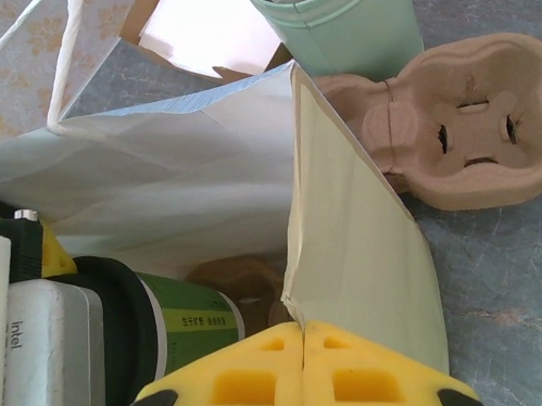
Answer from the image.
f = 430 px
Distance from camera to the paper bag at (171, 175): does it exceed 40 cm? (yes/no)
no
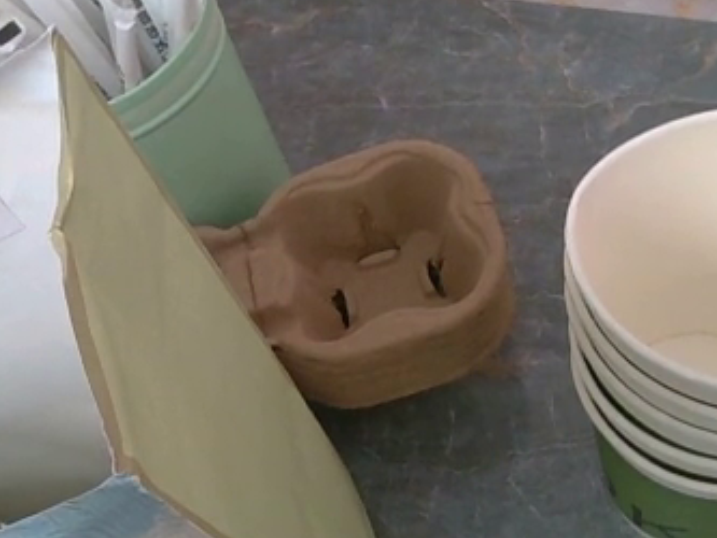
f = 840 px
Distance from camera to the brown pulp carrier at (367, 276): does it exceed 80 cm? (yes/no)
no
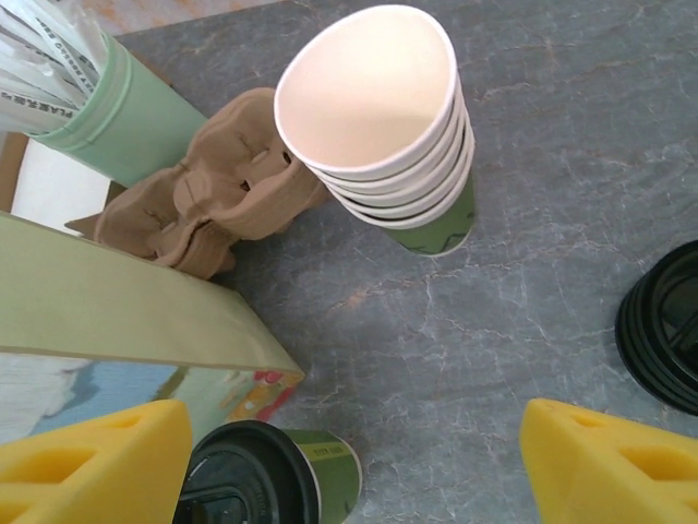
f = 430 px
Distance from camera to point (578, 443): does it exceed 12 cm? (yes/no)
no
